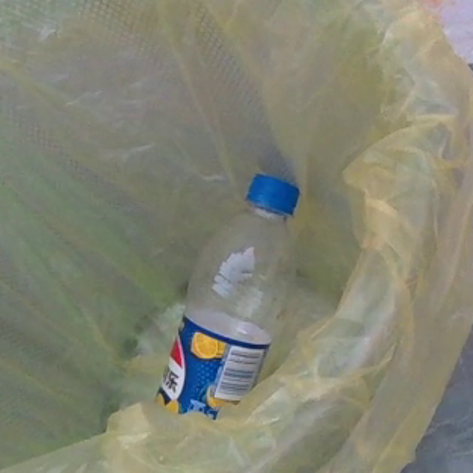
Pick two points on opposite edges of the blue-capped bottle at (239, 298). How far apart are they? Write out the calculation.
Actual size ≈ 5.7 cm
Edges: (189, 283), (278, 311)
Size in pixels = √((278 - 189)² + (311 - 283)²) = 93 px
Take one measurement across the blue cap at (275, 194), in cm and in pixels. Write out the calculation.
Actual size ≈ 3.0 cm
Edges: (249, 186), (296, 202)
Size in pixels = √((296 - 249)² + (202 - 186)²) = 50 px
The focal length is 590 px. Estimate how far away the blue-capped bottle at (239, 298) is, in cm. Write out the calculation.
Depth = focal length × actual size / size in pixels = 590 × 5.7 / 93 = 36.2 cm
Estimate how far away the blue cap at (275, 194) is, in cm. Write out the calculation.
Depth = focal length × actual size / size in pixels = 590 × 3.0 / 50 = 35.4 cm
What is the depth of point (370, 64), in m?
0.194
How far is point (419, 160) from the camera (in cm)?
15.4
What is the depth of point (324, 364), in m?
0.133
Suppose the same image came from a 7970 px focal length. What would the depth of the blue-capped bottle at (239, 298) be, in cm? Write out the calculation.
Depth = focal length × actual size / size in pixels = 7970 × 5.7 / 93 = 488.5 cm
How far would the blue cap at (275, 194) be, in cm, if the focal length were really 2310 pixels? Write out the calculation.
Depth = focal length × actual size / size in pixels = 2310 × 3.0 / 50 = 138.6 cm
